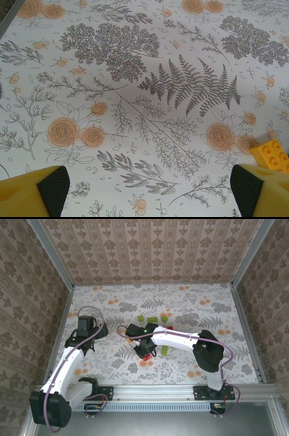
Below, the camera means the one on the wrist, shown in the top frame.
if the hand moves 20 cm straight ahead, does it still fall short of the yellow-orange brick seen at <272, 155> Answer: No
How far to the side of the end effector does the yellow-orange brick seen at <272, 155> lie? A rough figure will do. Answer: Right 6 in
